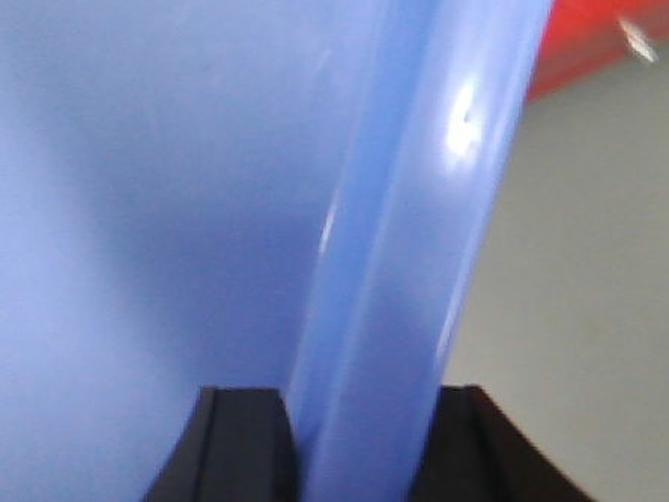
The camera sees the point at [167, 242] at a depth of 14.7 cm.
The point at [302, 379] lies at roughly 14.8 cm from the camera.
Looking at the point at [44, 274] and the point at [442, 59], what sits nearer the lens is the point at [442, 59].
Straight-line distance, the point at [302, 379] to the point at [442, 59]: 7.0 cm.
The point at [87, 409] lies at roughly 15.6 cm from the camera.
